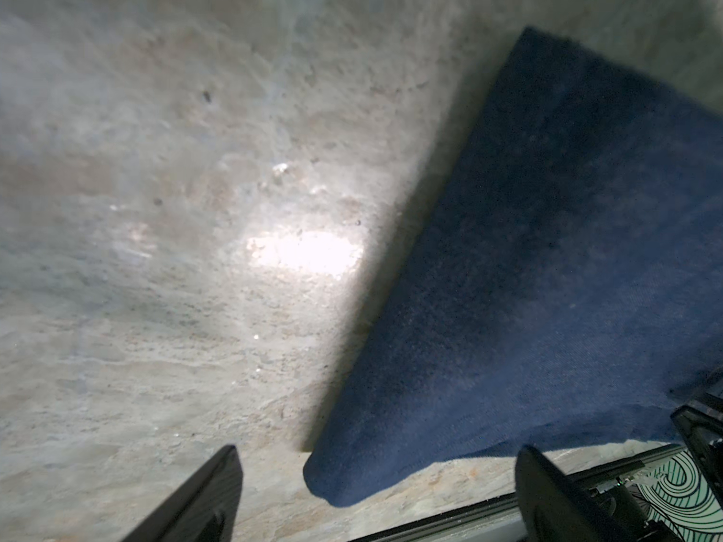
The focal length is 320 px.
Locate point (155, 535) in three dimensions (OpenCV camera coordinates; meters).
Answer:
(-0.040, 0.048, 0.063)

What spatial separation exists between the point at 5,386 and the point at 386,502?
0.845 feet

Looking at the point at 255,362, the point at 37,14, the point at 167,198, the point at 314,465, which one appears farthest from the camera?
the point at 314,465

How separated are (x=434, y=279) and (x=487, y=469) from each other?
0.908 feet

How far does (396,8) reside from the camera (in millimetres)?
65

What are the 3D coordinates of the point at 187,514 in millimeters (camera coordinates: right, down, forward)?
(-36, 48, 69)

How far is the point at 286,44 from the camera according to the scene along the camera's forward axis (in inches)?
2.54

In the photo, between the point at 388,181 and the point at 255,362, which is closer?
the point at 388,181

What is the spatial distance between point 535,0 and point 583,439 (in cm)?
31.5

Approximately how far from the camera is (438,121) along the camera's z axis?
0.08m

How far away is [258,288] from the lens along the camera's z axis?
98 mm

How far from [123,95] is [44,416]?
10.2 centimetres

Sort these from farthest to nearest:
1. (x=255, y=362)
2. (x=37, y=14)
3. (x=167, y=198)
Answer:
1. (x=255, y=362)
2. (x=167, y=198)
3. (x=37, y=14)

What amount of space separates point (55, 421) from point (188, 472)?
0.06m

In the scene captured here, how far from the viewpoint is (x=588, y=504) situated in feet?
0.22

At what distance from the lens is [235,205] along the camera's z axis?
0.266 feet

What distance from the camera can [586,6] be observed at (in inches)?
2.90

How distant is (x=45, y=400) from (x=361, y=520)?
10.26 inches

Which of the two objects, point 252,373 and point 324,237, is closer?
point 324,237

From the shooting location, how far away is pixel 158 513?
0.07 m

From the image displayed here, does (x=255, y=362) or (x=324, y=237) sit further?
(x=255, y=362)

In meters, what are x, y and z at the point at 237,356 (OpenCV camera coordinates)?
(-0.043, 0.028, 0.113)

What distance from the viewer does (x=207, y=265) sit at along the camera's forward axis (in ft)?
0.29
